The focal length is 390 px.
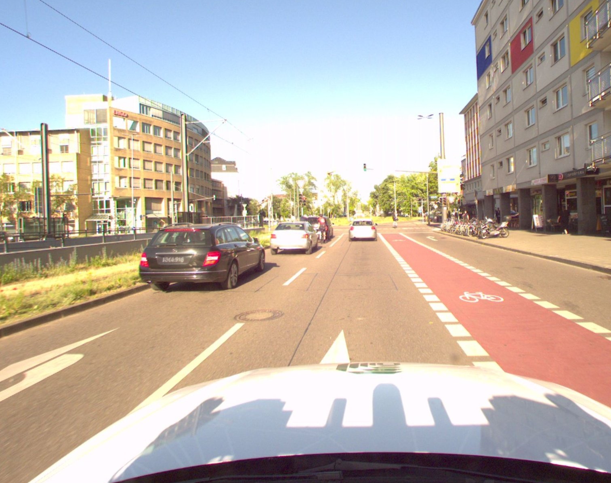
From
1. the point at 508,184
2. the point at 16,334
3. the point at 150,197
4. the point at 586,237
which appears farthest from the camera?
the point at 150,197

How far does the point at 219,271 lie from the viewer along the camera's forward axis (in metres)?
8.37

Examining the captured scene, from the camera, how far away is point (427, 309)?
251 inches

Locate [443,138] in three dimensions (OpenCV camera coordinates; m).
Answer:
(13.99, -10.18, 37.11)

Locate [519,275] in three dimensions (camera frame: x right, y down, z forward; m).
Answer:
(5.46, 0.86, 9.30)

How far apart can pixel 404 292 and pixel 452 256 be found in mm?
7145

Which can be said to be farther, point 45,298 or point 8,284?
point 8,284

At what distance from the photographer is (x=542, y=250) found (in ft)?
45.8

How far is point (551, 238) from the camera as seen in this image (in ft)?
61.0

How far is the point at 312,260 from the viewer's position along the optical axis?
14.5m

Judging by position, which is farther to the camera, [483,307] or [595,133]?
[595,133]

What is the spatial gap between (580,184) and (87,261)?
74.4 ft

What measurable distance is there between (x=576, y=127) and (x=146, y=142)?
250 ft

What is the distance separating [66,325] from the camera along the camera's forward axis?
21.6 ft

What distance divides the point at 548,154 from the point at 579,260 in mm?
14955

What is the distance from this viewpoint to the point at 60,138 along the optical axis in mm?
80264

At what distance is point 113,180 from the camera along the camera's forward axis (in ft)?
242

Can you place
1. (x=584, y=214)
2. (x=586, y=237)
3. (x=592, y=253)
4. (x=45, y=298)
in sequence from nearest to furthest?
1. (x=45, y=298)
2. (x=592, y=253)
3. (x=586, y=237)
4. (x=584, y=214)

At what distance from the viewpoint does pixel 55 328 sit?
639 centimetres

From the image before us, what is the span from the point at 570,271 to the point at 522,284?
2.94m

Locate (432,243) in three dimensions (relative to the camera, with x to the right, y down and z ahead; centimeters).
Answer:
(708, 13, 2070)

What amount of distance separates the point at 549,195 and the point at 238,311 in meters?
24.1
